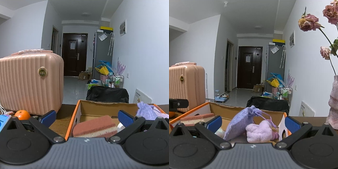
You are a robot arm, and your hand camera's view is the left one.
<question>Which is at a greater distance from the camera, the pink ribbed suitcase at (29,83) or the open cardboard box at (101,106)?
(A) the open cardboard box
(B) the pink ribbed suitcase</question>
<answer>A</answer>
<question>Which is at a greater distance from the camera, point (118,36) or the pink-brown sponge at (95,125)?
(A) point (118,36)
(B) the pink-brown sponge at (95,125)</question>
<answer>A</answer>
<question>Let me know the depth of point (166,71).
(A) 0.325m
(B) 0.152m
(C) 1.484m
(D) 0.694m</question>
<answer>D</answer>
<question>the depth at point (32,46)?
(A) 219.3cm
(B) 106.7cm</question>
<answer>A</answer>
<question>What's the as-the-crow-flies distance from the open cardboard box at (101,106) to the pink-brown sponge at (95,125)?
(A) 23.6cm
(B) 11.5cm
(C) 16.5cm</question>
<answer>C</answer>
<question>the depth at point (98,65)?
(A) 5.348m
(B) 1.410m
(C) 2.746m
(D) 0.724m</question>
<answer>C</answer>
